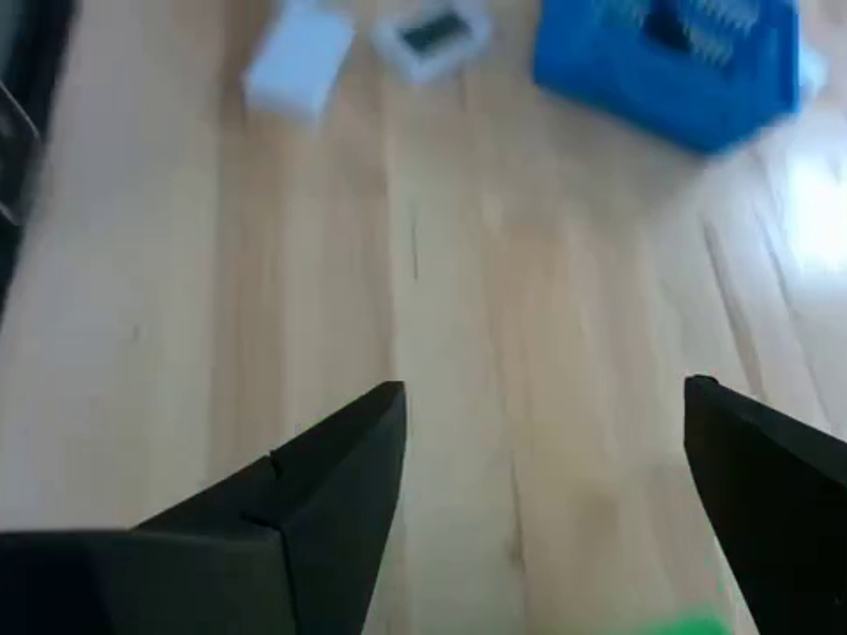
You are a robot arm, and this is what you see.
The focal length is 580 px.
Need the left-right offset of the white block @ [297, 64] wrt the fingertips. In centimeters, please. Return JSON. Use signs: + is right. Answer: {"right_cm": -11.0}
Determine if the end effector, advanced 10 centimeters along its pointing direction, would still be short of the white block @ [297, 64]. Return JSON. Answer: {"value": true}
